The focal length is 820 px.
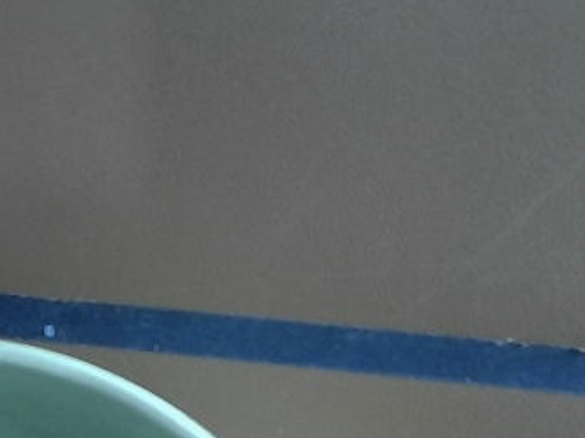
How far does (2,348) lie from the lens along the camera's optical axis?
4.85 inches

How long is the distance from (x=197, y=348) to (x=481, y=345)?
2.40 inches

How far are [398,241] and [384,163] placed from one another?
0.017m

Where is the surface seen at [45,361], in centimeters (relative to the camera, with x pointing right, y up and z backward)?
(-3.8, -2.2, -12.4)

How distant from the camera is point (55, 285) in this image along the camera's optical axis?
0.587ft

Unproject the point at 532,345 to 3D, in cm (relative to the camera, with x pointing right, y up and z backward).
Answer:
(5.1, -2.7, -17.3)

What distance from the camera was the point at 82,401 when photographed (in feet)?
0.434

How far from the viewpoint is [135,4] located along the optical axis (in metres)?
0.183

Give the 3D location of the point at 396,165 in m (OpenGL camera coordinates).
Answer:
(0.022, 0.011, -0.178)

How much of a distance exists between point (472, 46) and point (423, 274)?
0.164ft

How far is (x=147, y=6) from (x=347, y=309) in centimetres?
8.0

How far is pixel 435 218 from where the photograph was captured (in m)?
0.176

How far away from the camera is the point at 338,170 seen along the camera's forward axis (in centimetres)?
17.8

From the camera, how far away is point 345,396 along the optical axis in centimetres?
17.4

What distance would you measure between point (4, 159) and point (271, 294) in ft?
0.219

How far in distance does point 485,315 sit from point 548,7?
0.067 m

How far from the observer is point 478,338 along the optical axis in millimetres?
174

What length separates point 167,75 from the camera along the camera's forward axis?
0.182 metres
